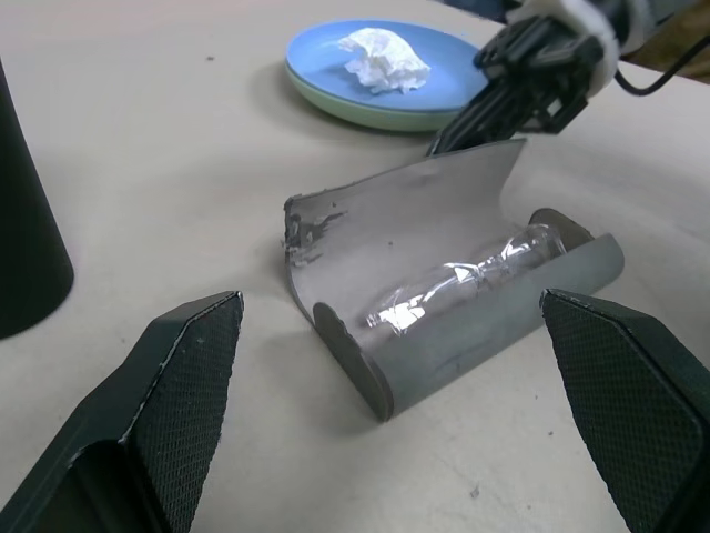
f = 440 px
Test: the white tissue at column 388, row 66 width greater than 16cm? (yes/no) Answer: no
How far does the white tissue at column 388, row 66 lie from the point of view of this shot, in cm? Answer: 35.0cm
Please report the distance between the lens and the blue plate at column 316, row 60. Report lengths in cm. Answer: 39.5cm
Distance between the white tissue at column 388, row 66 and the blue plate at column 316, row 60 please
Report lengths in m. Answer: 0.081m
